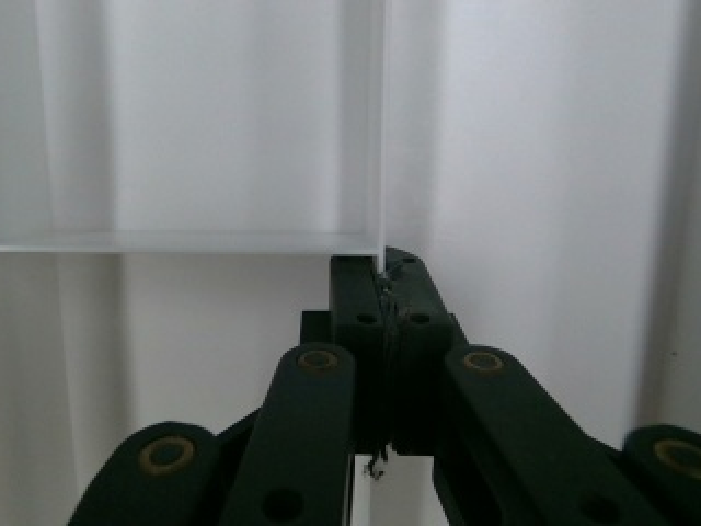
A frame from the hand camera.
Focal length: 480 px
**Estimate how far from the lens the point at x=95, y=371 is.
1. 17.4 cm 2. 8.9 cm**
1

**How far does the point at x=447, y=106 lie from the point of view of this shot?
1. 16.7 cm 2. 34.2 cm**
1

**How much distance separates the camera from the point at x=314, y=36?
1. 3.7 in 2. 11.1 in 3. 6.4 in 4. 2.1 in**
3

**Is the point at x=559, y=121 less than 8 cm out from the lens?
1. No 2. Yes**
1

